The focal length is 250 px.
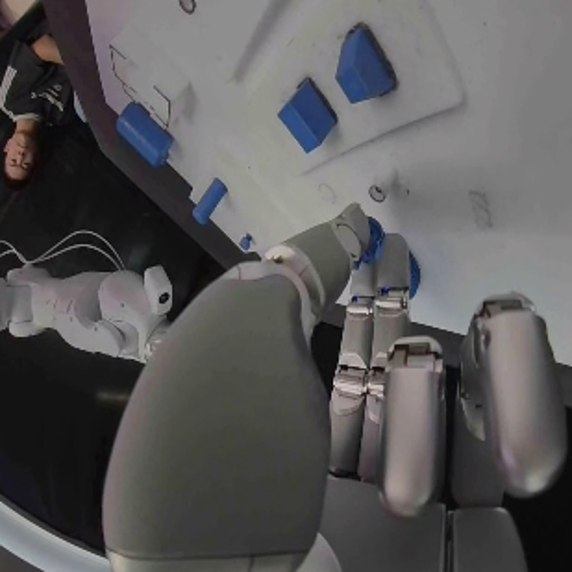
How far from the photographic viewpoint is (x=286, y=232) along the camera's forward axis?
25.0cm

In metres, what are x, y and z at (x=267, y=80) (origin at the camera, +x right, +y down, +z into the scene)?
(-0.011, -0.085, 0.116)

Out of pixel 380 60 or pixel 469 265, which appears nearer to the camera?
pixel 380 60

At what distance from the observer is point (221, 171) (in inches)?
8.81

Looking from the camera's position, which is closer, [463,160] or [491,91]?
[491,91]

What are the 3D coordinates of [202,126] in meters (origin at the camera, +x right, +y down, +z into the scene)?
(-0.071, -0.109, 0.197)

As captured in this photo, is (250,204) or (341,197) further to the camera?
(250,204)

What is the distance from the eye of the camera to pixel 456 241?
0.12m

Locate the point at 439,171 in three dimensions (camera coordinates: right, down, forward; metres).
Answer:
(0.070, -0.045, 0.101)

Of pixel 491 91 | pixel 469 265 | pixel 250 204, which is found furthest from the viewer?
pixel 250 204

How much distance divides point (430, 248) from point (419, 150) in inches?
2.27

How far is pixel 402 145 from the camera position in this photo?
105 millimetres

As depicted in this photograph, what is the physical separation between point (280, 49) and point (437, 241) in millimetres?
120

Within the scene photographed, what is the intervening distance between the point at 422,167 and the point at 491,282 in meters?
0.07

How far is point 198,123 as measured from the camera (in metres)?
0.20

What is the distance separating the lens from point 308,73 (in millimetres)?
100

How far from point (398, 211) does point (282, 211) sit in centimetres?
11.3

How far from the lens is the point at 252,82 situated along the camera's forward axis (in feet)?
0.44

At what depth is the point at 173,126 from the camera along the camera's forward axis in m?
0.22

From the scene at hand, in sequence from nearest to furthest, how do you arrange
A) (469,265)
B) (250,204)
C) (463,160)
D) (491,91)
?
(491,91), (463,160), (469,265), (250,204)

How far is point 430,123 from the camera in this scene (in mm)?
88

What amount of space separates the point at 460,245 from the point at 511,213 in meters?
0.04

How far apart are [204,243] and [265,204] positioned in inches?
20.41
